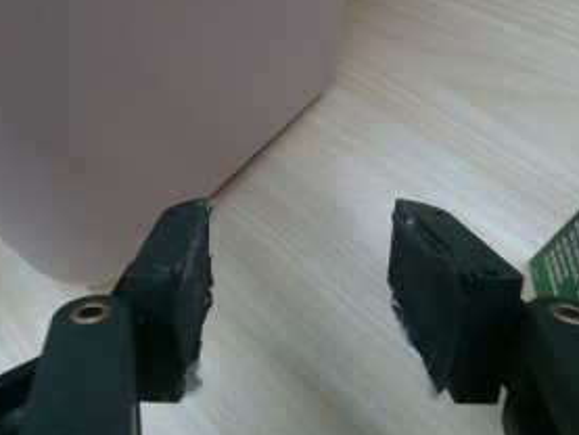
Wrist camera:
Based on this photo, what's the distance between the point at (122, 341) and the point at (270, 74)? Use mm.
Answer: ~118 mm.
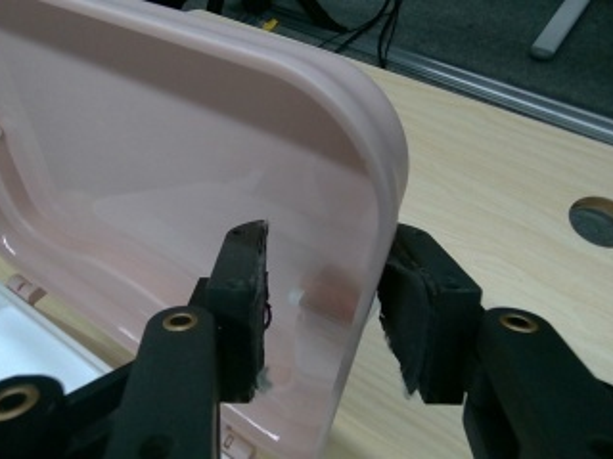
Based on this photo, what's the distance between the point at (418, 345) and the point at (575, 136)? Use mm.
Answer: ~396 mm.
